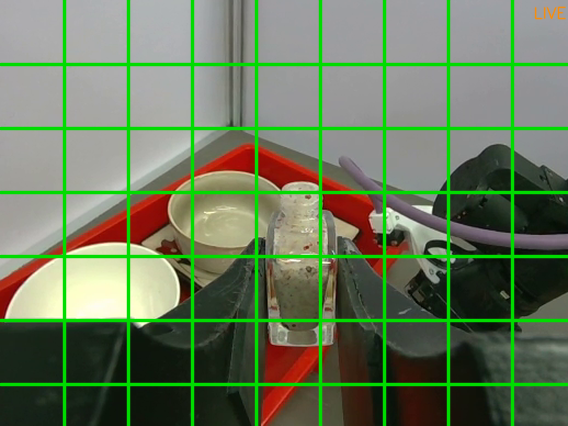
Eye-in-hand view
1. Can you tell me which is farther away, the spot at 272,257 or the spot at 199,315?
The spot at 272,257.
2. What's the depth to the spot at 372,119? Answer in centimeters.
73.8 cm.
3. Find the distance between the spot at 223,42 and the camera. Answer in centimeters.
78.9 cm.
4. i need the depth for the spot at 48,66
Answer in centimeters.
52.0 cm.
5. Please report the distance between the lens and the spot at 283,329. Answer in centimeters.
12.8 cm.
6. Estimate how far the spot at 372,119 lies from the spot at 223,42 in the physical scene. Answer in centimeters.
31.3 cm.
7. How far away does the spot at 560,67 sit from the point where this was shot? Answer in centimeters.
55.2 cm.
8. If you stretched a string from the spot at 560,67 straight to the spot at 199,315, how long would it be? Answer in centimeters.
64.6 cm.
